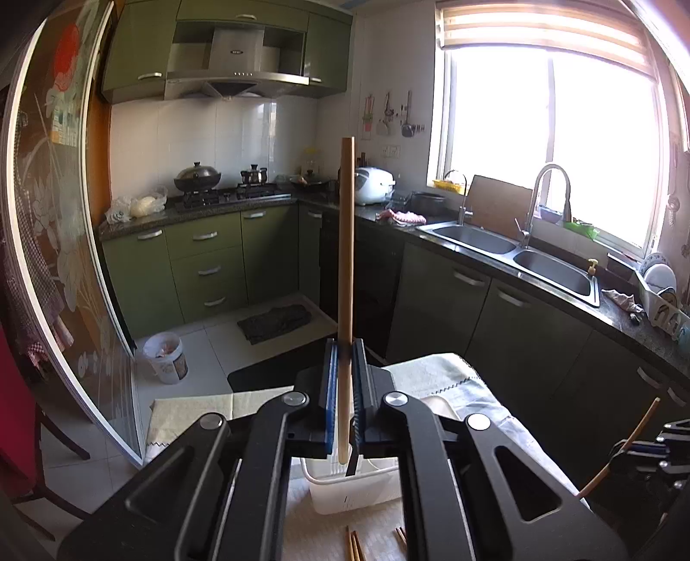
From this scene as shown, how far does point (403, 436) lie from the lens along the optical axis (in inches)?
2.62

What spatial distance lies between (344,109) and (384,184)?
888 mm

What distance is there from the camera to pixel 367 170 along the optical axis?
1.426m

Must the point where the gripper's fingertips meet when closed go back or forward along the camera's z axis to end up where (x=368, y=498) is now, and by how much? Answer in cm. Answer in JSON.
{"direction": "forward", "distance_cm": 8.0}

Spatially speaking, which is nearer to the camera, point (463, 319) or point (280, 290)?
point (463, 319)

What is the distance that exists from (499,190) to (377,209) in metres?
0.675

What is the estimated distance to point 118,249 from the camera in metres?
1.042

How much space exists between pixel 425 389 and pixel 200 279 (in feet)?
4.752

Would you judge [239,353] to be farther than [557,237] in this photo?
Yes

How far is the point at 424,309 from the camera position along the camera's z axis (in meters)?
1.069

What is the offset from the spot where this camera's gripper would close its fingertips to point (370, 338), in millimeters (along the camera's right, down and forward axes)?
(152, 265, 1290)

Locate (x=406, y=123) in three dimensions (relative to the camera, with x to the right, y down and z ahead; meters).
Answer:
(0.411, -1.037, 1.469)

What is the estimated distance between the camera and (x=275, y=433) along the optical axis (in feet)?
0.205

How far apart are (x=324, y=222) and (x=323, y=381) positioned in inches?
56.24

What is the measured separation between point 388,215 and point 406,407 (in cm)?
108.8

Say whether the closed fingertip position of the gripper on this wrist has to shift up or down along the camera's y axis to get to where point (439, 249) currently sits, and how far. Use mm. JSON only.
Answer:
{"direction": "up", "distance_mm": 159}

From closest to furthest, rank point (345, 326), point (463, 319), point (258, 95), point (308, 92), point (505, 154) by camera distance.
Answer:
point (345, 326), point (463, 319), point (505, 154), point (258, 95), point (308, 92)

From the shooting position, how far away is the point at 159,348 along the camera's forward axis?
3.886 feet

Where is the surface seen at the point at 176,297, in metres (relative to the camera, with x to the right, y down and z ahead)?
(-1.009, 0.091, 1.388)

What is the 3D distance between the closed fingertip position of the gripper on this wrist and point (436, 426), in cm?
7.1

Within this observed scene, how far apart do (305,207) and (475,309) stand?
1.152 m

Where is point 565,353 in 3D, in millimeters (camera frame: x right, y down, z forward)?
(703, 223, 597)

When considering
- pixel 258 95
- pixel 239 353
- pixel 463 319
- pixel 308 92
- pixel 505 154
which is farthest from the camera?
pixel 308 92

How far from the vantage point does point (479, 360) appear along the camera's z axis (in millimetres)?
893

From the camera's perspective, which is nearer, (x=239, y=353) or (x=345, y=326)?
(x=345, y=326)

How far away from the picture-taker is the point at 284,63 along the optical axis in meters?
1.501

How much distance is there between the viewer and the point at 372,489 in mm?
188
